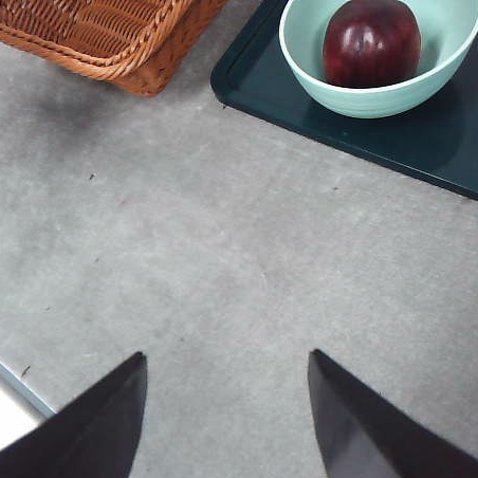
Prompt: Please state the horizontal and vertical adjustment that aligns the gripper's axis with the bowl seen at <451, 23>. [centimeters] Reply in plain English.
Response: The in-plane displacement from the gripper axis to the bowl seen at <451, 23> amounts to 14cm to the right and 10cm up.

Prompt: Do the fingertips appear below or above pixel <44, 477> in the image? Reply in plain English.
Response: The fingertips appear above pixel <44, 477> in the image.

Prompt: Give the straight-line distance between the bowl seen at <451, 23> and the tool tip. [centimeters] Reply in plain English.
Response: Right now, the bowl seen at <451, 23> is 29cm from the gripper tips.

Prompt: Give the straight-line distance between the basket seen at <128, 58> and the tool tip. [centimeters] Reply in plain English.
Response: Right now, the basket seen at <128, 58> is 28cm from the gripper tips.

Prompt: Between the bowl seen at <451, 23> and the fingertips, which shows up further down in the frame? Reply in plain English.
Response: In the frame, the fingertips appear further down.

